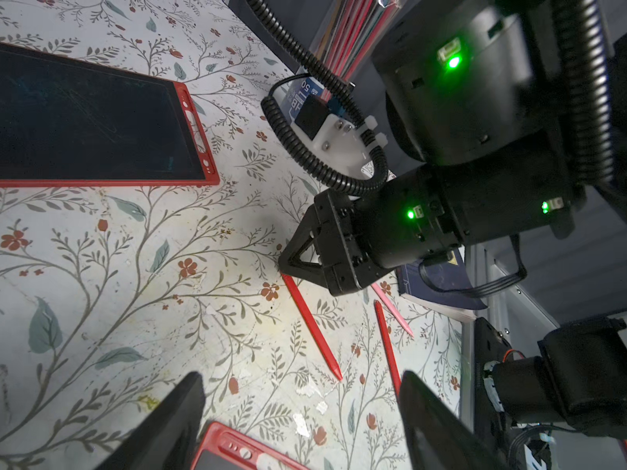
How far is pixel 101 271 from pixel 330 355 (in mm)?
196

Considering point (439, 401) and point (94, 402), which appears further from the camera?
point (94, 402)

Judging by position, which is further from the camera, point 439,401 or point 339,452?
point 339,452

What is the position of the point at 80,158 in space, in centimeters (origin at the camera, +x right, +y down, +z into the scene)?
(-18.9, -5.8, 20.3)

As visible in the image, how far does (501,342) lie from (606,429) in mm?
161

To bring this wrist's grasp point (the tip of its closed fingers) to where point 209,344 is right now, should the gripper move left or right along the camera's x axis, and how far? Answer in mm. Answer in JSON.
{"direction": "left", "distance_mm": 73}

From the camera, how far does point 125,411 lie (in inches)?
5.97

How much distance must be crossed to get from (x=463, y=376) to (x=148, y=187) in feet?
1.34

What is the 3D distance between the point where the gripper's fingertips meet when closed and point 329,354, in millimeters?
163

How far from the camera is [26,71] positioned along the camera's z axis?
8.30 inches

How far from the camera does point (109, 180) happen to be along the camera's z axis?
20.8 cm

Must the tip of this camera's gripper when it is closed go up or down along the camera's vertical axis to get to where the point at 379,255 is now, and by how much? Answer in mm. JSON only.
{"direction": "up", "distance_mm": 38}

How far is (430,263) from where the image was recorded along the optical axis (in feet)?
0.55

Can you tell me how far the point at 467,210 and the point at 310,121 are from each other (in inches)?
4.74

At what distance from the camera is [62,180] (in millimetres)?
188

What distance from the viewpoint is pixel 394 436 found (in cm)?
24.5

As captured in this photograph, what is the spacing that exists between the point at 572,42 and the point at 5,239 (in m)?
0.30

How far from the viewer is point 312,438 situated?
0.20 metres

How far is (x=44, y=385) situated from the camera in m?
0.14

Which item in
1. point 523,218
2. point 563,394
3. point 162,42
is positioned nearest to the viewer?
point 523,218

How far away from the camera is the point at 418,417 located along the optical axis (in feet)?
0.27

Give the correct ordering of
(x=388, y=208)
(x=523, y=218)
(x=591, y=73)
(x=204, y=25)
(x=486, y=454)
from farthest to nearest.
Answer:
(x=204, y=25)
(x=388, y=208)
(x=523, y=218)
(x=591, y=73)
(x=486, y=454)

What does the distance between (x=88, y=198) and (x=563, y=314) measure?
32.27 inches

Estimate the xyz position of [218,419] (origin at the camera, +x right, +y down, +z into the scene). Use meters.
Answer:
(-0.065, 0.117, 0.176)

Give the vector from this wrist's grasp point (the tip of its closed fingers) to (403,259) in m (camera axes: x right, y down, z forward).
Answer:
(0.060, -0.036, 0.072)

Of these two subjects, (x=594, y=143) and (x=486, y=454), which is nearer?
(x=486, y=454)

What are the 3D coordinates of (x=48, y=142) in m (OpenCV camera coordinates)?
(-0.207, -0.068, 0.195)
